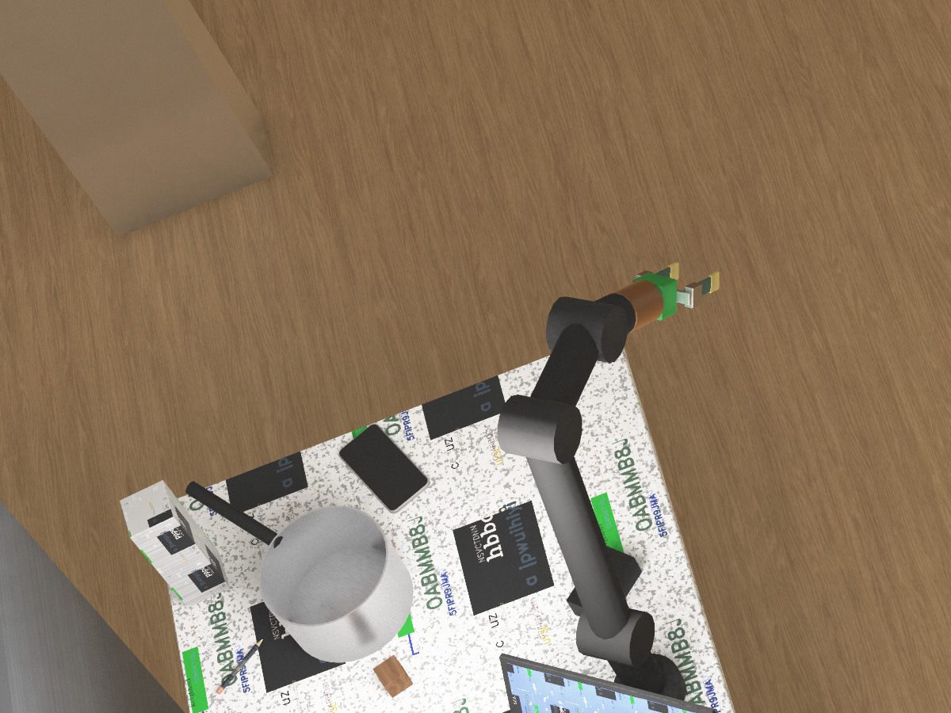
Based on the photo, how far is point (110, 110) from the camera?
5.702 metres

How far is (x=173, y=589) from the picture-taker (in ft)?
15.041

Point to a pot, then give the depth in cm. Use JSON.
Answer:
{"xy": [328, 578], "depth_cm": 456.7}

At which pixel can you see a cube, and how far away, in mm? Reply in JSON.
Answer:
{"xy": [393, 676], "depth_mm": 4393}

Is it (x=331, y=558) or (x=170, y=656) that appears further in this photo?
(x=170, y=656)

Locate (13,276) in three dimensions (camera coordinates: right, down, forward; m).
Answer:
(-0.898, -0.157, 6.010)

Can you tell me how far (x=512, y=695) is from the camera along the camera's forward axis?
419.6 centimetres

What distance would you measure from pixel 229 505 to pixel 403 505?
260mm

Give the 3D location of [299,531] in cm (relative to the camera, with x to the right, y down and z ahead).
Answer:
(-25.7, 25.6, 452.4)

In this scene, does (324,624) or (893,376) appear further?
(893,376)

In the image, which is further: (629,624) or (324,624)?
(324,624)

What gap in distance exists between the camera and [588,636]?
162.13 inches

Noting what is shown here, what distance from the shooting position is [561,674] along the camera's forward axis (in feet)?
13.503

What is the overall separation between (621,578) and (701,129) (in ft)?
4.897

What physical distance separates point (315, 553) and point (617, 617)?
2.142 feet

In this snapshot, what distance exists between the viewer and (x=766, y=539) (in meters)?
5.105

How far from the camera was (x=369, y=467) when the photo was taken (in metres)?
4.652

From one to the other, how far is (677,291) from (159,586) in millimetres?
1673

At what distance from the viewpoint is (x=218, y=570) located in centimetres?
459.7
